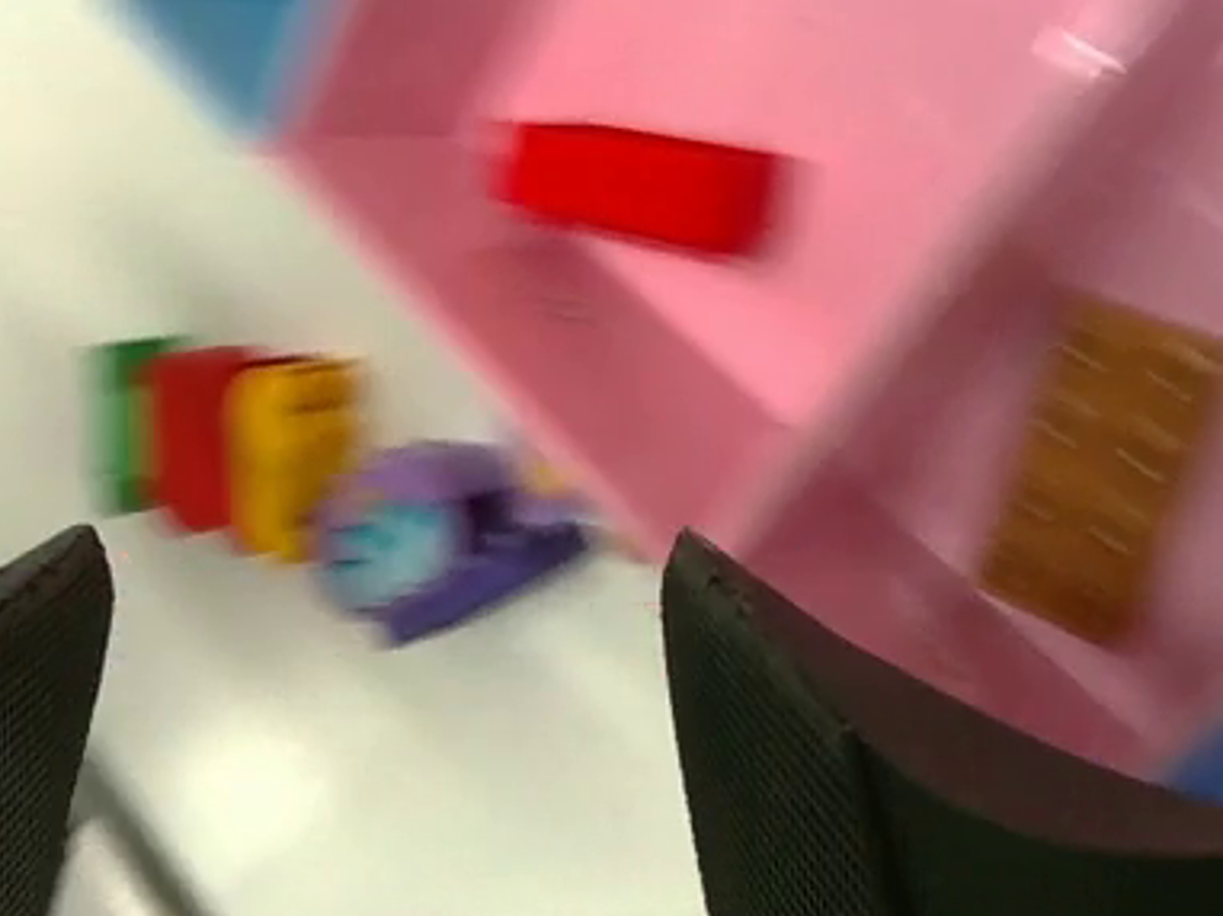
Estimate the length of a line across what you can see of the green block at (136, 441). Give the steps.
Physical span ≈ 6.1 cm
Edge pixels: (136, 341), (136, 510)
Apparent span = 510 − 341 = 169 px
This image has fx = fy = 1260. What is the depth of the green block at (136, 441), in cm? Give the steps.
Depth = focal length × physical span ÷ apparent span = 1260 × 6.1 ÷ 169 = 45.5 cm
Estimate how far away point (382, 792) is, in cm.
42.4
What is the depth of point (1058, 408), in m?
0.244
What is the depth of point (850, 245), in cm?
27.9
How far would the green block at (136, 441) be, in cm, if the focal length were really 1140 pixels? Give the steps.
Depth = focal length × physical span ÷ apparent span = 1140 × 6.1 ÷ 169 = 41.1 cm
